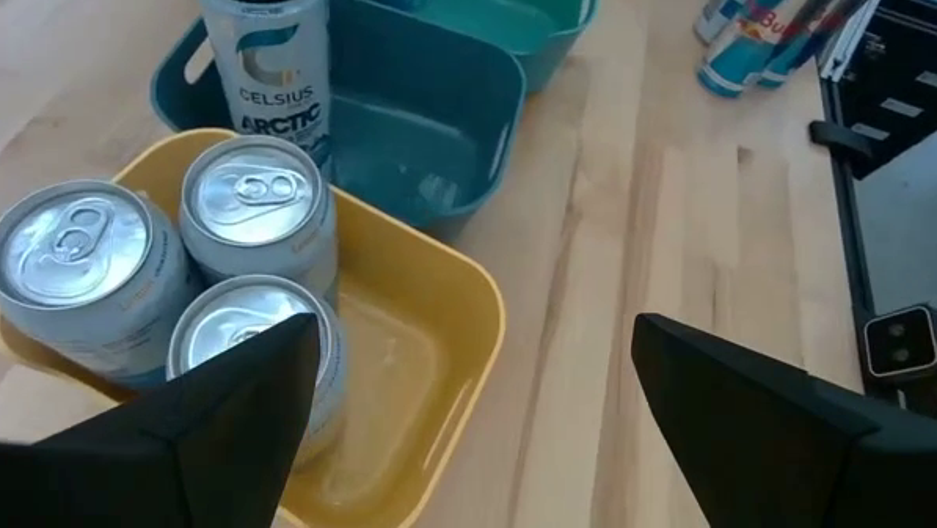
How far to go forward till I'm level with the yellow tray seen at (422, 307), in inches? Something like 6.9 inches.
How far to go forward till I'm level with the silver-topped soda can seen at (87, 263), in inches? Something like 2.9 inches.
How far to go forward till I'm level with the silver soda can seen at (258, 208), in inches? Something like 4.0 inches.
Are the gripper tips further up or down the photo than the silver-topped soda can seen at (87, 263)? In the photo, the gripper tips appear further down.
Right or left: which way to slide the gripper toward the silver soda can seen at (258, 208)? My answer: left.
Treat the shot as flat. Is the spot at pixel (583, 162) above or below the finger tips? In the shot, the spot at pixel (583, 162) is above the finger tips.
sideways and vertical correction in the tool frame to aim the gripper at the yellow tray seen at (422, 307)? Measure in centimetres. It's 2.0 centimetres to the left and 7.9 centimetres down.
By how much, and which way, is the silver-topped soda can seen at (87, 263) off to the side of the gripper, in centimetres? Close to 13.9 centimetres to the left.
